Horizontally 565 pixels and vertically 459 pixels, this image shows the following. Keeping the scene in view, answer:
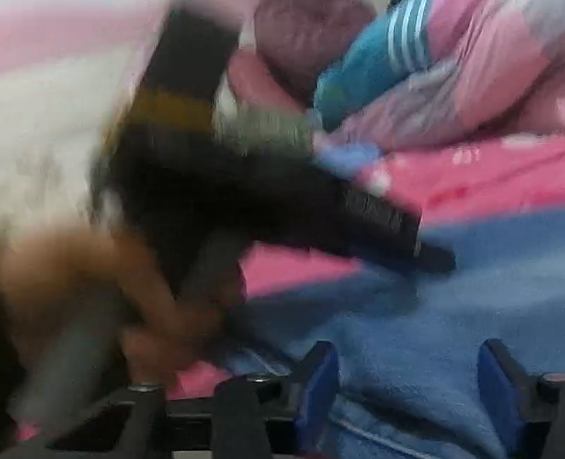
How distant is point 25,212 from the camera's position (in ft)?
3.101

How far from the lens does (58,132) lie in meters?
1.153

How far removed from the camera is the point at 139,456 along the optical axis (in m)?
0.071

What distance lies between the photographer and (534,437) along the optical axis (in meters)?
0.080

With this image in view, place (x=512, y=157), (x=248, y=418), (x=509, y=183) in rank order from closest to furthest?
1. (x=248, y=418)
2. (x=509, y=183)
3. (x=512, y=157)

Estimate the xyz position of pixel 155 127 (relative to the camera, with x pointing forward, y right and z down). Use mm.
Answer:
(188, -47, -36)

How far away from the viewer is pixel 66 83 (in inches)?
46.64

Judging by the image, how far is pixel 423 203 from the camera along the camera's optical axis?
578 millimetres

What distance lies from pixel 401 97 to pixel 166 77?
71.0 cm

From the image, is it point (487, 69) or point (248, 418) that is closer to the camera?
point (248, 418)

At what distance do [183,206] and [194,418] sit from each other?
12.6cm

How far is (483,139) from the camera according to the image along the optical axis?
2.651 feet

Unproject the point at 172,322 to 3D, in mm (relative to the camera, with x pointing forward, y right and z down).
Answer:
(204, -44, 36)

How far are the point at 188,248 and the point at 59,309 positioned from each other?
0.202 feet

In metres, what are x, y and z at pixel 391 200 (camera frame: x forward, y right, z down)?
(0.219, 0.045, -0.012)

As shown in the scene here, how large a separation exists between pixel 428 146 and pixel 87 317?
0.745 metres

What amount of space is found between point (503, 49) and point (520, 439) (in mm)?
759

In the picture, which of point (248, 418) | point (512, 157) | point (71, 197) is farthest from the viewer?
point (71, 197)

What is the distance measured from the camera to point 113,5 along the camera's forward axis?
51.19 inches

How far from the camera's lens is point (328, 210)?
202 mm

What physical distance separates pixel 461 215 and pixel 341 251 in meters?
0.305

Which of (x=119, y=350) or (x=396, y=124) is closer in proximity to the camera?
(x=119, y=350)

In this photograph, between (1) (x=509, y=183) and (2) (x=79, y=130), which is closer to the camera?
(1) (x=509, y=183)
